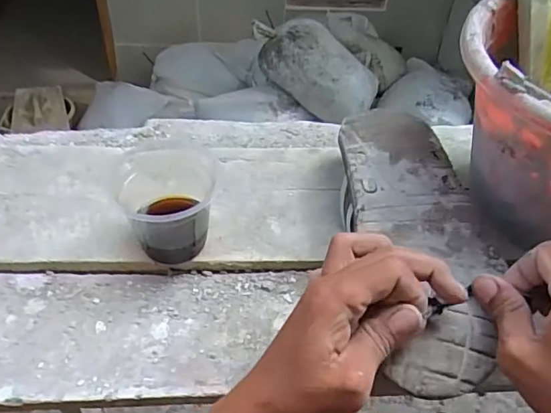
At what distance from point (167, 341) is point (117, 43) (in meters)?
2.198

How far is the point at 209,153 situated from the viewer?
0.552 meters

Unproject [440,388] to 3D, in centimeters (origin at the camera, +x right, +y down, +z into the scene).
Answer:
(10.2, 11.3, 33.1)

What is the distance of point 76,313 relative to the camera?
0.429m

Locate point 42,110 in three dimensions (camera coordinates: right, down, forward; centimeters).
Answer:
(-90.3, -37.1, 209.5)

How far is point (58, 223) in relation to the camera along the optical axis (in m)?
0.478

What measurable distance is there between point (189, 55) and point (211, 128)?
177.0 cm

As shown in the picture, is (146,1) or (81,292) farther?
(146,1)

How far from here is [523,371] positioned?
30.7 cm

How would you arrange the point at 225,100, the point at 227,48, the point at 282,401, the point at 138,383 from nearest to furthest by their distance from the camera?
1. the point at 282,401
2. the point at 138,383
3. the point at 225,100
4. the point at 227,48

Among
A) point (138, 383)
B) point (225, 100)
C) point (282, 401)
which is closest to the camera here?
point (282, 401)

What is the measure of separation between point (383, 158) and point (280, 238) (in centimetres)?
11.3

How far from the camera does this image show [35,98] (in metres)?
2.152

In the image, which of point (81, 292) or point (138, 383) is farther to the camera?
point (81, 292)

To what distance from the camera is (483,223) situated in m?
0.489

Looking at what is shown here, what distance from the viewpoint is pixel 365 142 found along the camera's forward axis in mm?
477

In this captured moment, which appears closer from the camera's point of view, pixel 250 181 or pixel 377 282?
pixel 377 282

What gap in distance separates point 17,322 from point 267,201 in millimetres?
230

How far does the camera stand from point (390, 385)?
0.333 m

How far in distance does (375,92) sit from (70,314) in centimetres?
167.3

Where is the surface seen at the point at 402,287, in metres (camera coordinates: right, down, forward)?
(0.075, 0.048, 0.315)

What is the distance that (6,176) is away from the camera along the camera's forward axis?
511 millimetres

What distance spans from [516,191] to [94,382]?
0.353m
